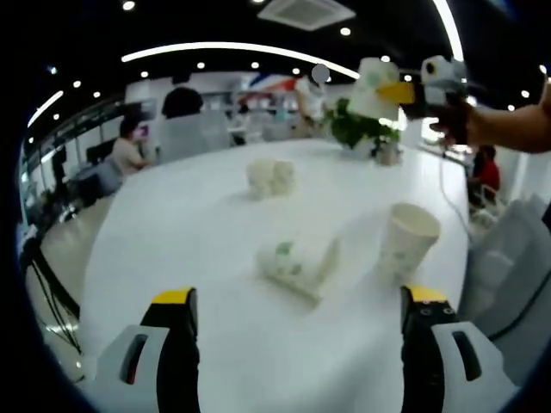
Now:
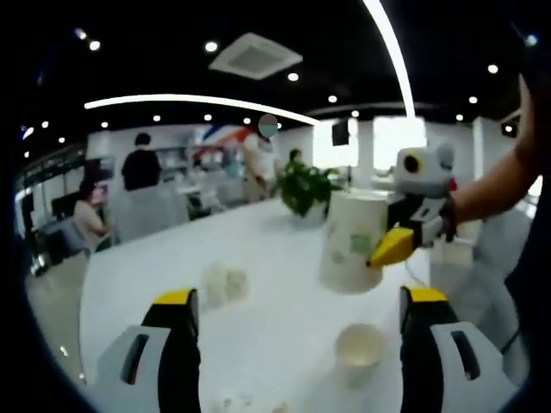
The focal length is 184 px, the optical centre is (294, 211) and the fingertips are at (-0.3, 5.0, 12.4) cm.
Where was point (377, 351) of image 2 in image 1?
[431, 228]
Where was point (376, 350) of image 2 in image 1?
[430, 227]
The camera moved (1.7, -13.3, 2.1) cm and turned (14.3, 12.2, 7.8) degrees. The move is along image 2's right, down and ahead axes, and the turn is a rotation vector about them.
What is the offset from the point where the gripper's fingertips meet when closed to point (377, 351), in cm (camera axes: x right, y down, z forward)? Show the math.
Same point in image 1: (431, 228)
Lens distortion: too large to triangulate
Depth ≈ 16.5 cm
Right of the camera ≈ 10.6 cm
Down from the camera ≈ 17.7 cm
Offset = (right, down, depth) − fingertips = (10.6, 17.7, 16.5) − (-0.3, 5.0, 12.4) = (10.9, 12.7, 4.1) cm
Is that point where the fingertips would close? no
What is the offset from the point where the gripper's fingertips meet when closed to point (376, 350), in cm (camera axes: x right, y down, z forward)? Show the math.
Same point in image 1: (430, 227)
Lens distortion: too large to triangulate
Depth ≈ 16.7 cm
Right of the camera ≈ 10.5 cm
Down from the camera ≈ 17.7 cm
Offset = (right, down, depth) − fingertips = (10.5, 17.7, 16.7) − (-0.3, 5.0, 12.4) = (10.8, 12.7, 4.3) cm
Is that point where the fingertips would close? no
